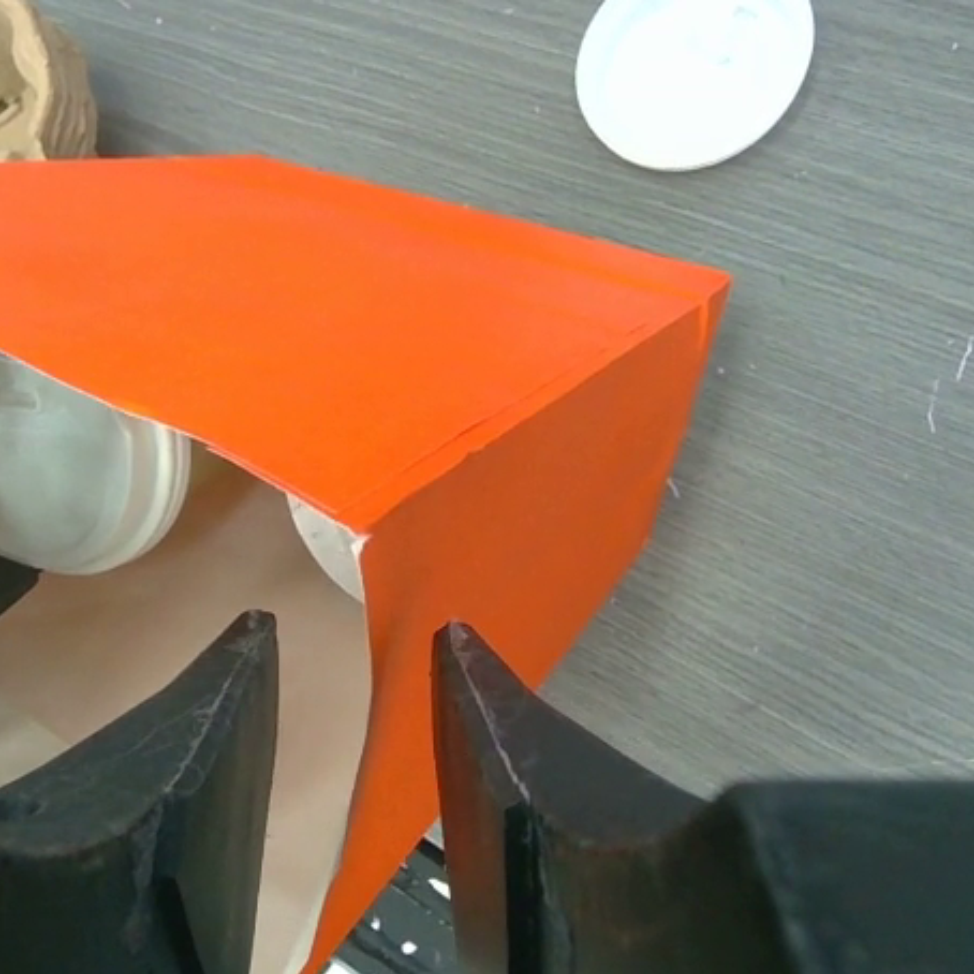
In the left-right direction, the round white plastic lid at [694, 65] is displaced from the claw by 139mm right.
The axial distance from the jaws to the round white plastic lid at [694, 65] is 311mm.
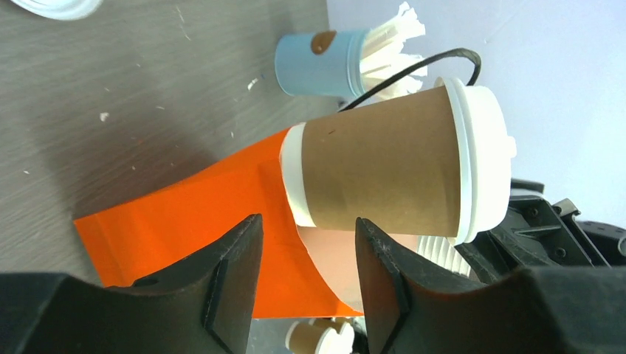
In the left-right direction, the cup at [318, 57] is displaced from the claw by 12mm right.
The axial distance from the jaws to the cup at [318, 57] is 390mm.
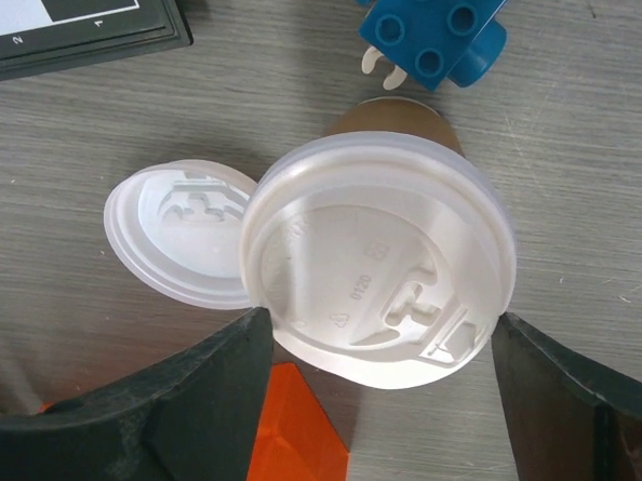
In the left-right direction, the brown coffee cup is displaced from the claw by 4mm right.
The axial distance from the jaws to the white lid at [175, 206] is 88mm.
